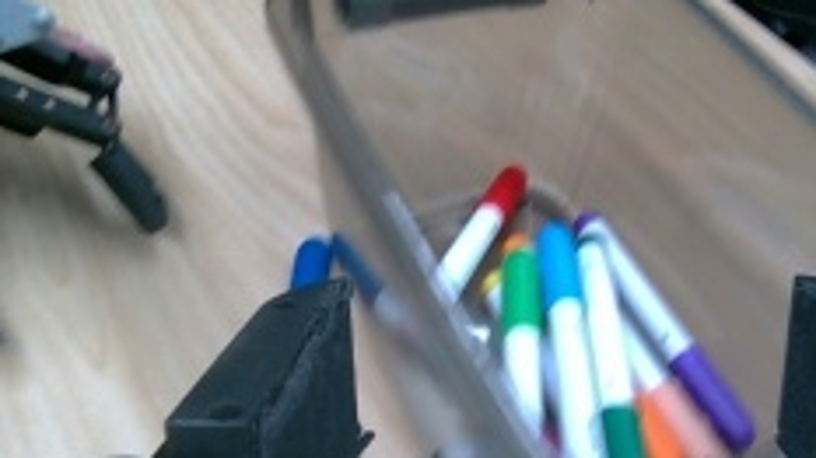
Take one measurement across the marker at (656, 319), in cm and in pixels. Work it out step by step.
Actual size ~ 13.1 cm
Edge pixels: (580, 216), (749, 444)
Apparent size = sqrt((749 - 580)**2 + (444 - 216)**2) = 284 px
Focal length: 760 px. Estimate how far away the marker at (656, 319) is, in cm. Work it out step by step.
Distance from the camera = focal length * actual size / apparent size = 760 * 13.1 / 284 = 35.1 cm
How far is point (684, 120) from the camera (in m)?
0.320
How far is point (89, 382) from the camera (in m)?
0.295
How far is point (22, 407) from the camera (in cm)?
28.5
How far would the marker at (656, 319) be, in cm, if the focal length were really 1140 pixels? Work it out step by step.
Distance from the camera = focal length * actual size / apparent size = 1140 * 13.1 / 284 = 52.6 cm
